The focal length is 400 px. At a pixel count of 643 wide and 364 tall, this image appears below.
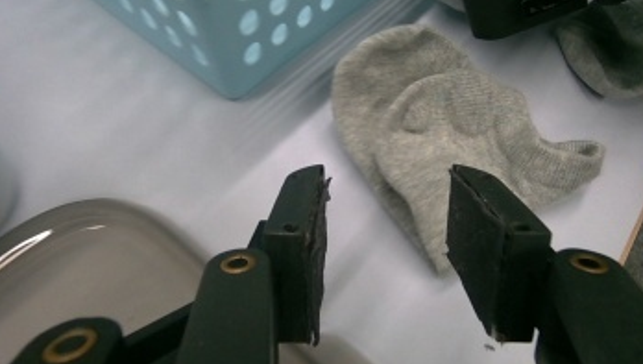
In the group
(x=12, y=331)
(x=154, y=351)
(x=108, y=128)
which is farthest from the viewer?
(x=108, y=128)

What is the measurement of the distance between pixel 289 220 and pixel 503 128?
112 millimetres

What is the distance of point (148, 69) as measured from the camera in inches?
7.11

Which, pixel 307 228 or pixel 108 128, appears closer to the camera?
pixel 307 228

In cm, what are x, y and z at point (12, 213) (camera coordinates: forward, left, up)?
(14.7, 10.8, -1.1)

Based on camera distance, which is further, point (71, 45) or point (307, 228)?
point (71, 45)

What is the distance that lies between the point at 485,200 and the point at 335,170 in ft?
0.279

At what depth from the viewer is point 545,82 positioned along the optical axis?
0.609 feet

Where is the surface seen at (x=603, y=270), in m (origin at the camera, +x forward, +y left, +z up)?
(0.063, -0.046, -0.015)

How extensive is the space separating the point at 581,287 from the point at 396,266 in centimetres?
8.5

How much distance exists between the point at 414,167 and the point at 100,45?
0.151 meters

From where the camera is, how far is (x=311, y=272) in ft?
0.252

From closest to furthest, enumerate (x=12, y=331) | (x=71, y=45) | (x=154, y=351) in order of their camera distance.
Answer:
(x=154, y=351), (x=12, y=331), (x=71, y=45)

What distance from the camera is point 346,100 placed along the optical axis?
155mm

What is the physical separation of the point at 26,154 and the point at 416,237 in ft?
0.493

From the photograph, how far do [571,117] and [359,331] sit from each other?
5.39 inches

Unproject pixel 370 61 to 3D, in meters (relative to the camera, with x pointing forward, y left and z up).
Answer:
(0.155, -0.019, 0.047)

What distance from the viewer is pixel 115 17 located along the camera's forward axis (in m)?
0.194

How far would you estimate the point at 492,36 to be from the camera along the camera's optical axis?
149 mm

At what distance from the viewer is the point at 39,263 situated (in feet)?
0.449

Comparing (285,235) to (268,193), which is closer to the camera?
(285,235)

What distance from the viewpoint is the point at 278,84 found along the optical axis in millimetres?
179

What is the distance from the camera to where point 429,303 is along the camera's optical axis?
0.448 feet
